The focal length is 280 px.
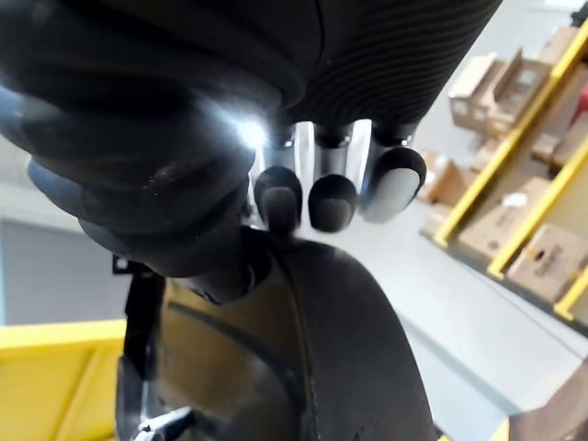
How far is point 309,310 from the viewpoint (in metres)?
0.09

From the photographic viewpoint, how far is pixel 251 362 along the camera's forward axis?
105 millimetres

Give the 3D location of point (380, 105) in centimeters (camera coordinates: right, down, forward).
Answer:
(2.7, -3.7, 8.1)

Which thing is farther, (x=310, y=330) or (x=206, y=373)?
(x=206, y=373)

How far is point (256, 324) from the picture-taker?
0.10 metres

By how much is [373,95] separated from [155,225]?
67mm

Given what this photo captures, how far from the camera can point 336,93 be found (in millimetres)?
75

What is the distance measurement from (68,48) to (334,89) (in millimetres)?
57

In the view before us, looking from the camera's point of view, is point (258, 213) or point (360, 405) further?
point (258, 213)

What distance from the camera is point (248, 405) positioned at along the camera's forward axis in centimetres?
11.5

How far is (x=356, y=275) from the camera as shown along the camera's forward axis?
0.10m

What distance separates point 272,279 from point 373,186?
0.187 ft

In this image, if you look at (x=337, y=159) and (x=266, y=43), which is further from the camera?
(x=337, y=159)

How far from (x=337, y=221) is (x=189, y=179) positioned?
0.234 feet

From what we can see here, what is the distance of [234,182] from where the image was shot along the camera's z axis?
0.07 m

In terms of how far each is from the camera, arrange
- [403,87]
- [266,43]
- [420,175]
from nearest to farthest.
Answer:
[266,43], [403,87], [420,175]

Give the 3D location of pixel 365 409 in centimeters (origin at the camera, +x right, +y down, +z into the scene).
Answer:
(2.2, 5.2, 8.1)

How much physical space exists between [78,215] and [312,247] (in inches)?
2.80

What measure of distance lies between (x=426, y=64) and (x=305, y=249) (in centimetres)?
6.5

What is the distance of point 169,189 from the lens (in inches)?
2.40

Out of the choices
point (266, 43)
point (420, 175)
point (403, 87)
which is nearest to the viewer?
point (266, 43)

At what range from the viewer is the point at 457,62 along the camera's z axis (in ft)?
0.22

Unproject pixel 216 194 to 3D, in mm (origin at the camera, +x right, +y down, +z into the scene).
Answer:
(-18, -9, 69)
